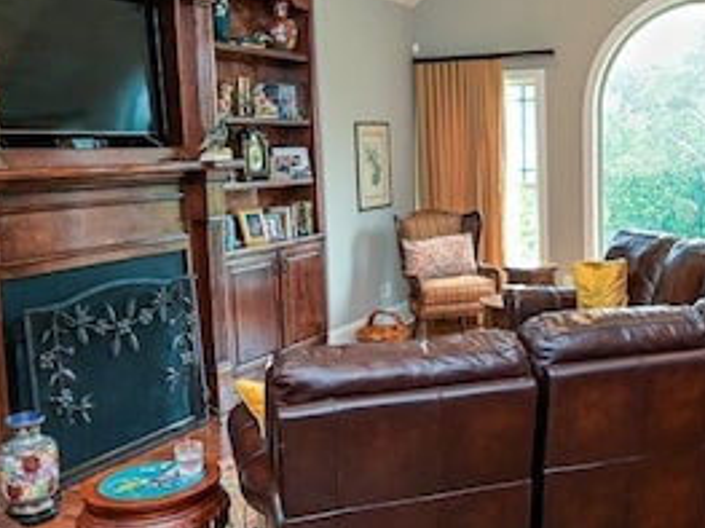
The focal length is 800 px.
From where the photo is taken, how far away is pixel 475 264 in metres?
6.21

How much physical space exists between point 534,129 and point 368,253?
167 cm

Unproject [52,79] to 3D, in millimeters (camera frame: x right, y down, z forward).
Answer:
(-1330, -863, 3902)

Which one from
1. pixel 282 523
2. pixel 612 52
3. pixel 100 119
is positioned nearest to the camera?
pixel 282 523

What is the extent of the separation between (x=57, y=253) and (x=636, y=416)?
272 cm

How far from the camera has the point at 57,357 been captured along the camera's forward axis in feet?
12.9

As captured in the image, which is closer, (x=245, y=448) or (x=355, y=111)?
(x=245, y=448)

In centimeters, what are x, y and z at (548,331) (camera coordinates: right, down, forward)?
(56, 19, 224)

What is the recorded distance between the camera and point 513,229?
6.54m

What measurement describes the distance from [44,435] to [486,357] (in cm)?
248

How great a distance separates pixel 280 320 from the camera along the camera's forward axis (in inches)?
217

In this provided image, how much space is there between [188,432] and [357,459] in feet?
8.51

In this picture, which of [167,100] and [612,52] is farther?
[612,52]

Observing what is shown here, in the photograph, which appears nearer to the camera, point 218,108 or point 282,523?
point 282,523

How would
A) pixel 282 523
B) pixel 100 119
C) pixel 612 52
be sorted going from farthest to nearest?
1. pixel 612 52
2. pixel 100 119
3. pixel 282 523

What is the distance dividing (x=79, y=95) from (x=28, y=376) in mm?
1298

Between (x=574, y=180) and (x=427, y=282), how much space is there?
1.50 m

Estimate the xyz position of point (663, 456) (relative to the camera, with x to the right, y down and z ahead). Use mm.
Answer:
(926, 571, 2307)

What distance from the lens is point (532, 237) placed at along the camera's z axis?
21.4ft

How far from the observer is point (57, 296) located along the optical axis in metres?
3.93

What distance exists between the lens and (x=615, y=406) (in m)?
2.22

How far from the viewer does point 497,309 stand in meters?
5.27

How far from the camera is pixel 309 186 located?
19.1ft
